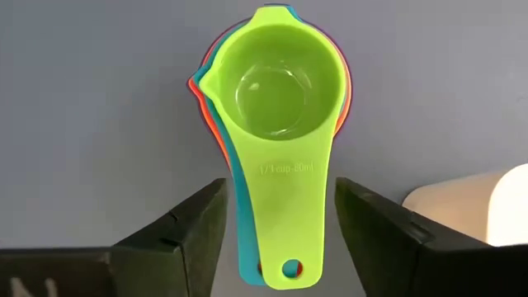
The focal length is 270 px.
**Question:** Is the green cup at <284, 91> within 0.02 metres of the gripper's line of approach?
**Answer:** no

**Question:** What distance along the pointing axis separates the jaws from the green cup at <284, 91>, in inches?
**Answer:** 2 inches

